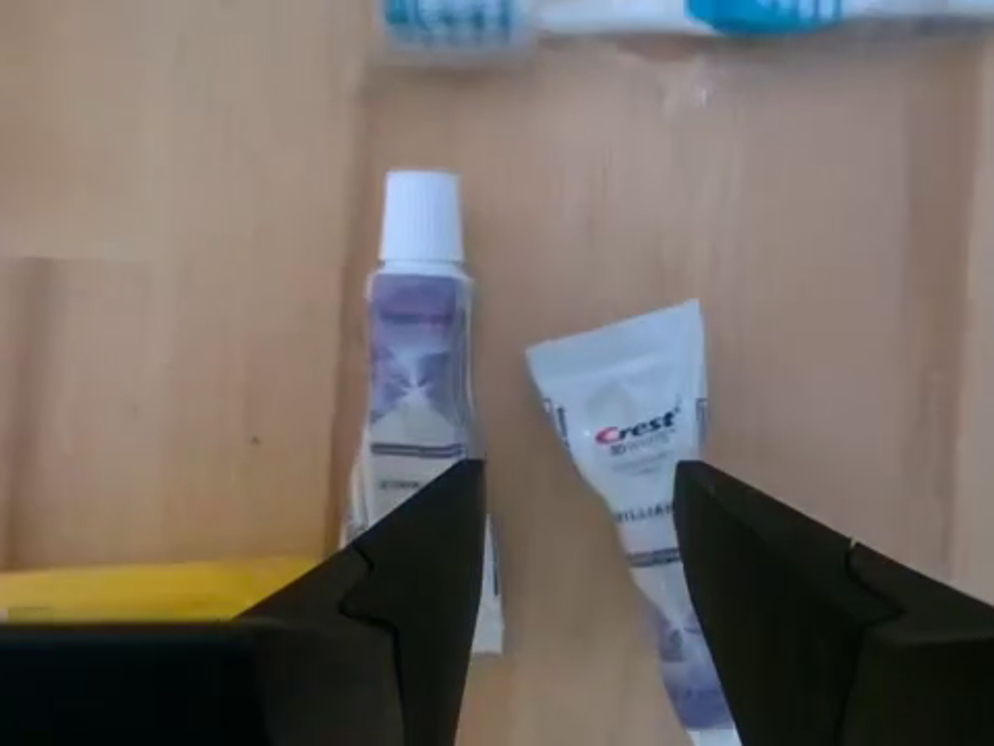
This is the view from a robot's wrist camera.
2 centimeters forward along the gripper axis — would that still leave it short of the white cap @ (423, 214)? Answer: yes
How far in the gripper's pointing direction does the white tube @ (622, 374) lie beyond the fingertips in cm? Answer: 3.0
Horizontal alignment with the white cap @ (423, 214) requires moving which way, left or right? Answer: left
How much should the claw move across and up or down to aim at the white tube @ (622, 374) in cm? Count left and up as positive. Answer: [-0.9, 1.1]
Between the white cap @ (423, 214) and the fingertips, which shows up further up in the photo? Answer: the white cap @ (423, 214)
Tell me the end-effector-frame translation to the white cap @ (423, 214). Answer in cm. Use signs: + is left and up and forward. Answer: [3.0, 4.1, 3.8]
